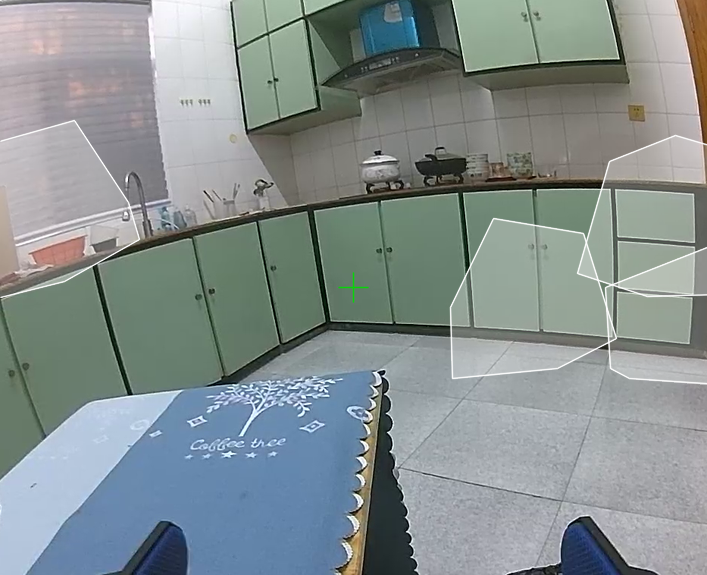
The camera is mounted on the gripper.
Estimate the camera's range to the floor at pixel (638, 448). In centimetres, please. 116
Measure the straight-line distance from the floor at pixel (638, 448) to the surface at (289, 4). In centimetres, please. 301
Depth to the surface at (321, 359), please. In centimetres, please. 237
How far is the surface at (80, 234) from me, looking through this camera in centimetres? 210
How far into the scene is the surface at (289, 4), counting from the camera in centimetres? 259
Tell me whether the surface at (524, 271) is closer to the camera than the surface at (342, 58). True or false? True.
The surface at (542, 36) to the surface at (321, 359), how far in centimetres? 198
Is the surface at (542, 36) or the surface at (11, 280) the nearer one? surface at (11, 280)
